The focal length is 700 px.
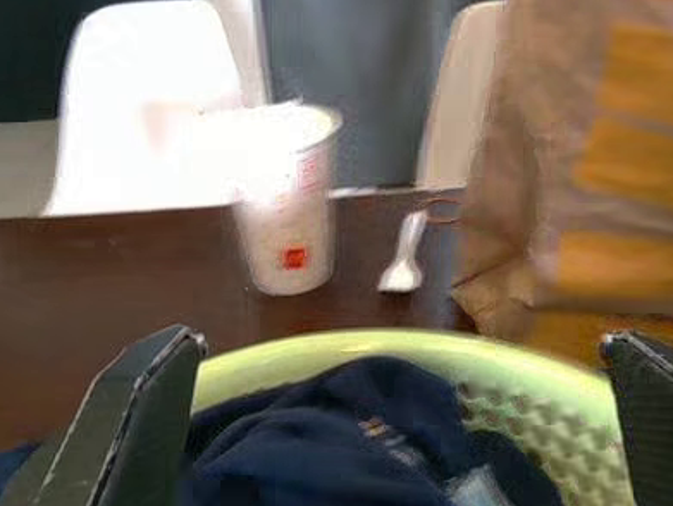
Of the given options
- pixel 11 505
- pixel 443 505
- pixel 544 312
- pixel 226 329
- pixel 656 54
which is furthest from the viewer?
pixel 226 329

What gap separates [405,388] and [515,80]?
17.9 centimetres

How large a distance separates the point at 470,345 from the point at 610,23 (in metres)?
0.157

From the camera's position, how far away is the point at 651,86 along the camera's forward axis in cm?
30.5

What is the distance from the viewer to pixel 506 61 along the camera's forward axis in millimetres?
391

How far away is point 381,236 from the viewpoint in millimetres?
618

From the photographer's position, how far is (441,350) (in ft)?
1.105

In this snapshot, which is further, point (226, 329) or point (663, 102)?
point (226, 329)

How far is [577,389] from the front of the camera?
1.003 ft

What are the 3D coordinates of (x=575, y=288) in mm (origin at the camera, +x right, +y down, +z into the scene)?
(131, 19, 383)

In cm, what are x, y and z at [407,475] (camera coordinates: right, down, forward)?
(2.6, 8.1, 25.8)

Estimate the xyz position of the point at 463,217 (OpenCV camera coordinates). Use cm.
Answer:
(9.0, -2.5, 49.7)

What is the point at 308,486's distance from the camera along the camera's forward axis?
0.815ft

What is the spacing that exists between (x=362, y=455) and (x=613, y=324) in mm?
210

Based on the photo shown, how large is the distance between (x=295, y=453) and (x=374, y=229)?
0.381 meters

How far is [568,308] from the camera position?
1.309 feet

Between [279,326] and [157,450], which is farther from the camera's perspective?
[279,326]

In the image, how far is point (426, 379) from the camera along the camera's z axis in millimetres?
317

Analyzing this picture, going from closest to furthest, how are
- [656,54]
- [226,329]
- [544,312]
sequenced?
[656,54] < [544,312] < [226,329]

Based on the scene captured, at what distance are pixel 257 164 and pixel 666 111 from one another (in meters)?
0.271

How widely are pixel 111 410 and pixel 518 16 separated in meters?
0.352

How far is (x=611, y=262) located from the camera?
14.49 inches

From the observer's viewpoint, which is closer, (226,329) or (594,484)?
(594,484)
